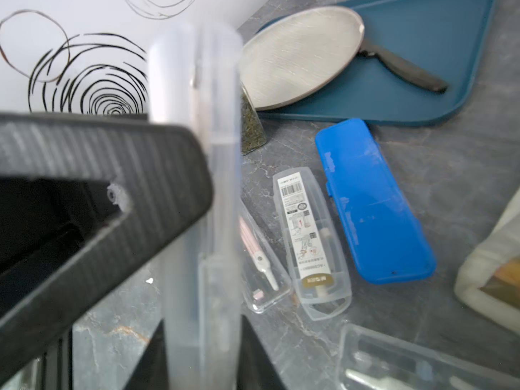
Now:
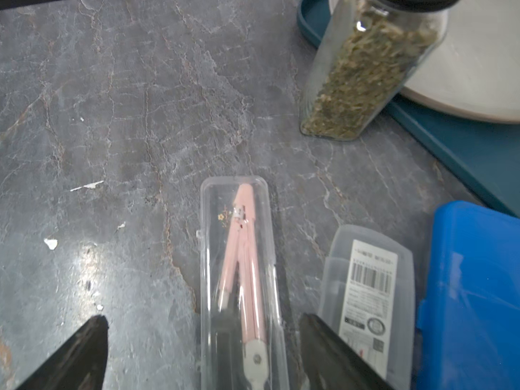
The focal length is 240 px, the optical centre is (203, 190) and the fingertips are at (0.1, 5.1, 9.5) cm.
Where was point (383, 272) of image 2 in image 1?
[296, 183]
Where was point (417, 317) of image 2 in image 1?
[326, 191]
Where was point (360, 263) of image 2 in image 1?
[284, 186]
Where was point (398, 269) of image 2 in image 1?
[302, 177]
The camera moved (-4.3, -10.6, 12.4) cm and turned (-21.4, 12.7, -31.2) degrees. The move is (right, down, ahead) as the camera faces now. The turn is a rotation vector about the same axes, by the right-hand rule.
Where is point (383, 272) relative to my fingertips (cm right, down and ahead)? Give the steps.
In image 1: (296, 183)
Lens distortion: small
Corrected for the turn = (296, 183) rotated by (21.4, -12.7, 31.2) degrees = (258, 132)
Parallax in y = 132 - 272 = -140 px
Pixels from centre = 132 - 190 = -58 px
Depth = (focal length · move down - pixels from centre · move ahead) / parallax = (240 · (-10.6) - (-58) · 12.4) / (-140) = (-2544 - (-719.2)) / (-140) = -1824.8 / (-140) = 13.0 cm
Right of the camera ≈ 9.8 cm
Down from the camera ≈ 4.2 cm
From the fingertips = (right, down, depth) - fingertips = (9.8, 4.2, 13.0) - (0.1, 5.1, 9.5) = (9.7, -0.9, 3.5) cm
Between the fingers? no
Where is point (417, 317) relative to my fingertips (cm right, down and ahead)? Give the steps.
In image 1: (326, 191)
Lens distortion: small
Corrected for the turn = (326, 191) rotated by (21.4, -12.7, 31.2) degrees = (275, 154)
Parallax in y = 154 - 317 = -163 px
Pixels from centre = 154 - 190 = -36 px
Depth = (focal length · move down - pixels from centre · move ahead) / parallax = (240 · (-10.6) - (-36) · 12.4) / (-163) = (-2544 - (-446.4)) / (-163) = -2097.6 / (-163) = 12.9 cm
Right of the camera ≈ 11.6 cm
Down from the camera ≈ 6.5 cm
From the fingertips = (right, down, depth) - fingertips = (11.6, 6.5, 12.9) - (0.1, 5.1, 9.5) = (11.5, 1.4, 3.4) cm
Between the fingers? no
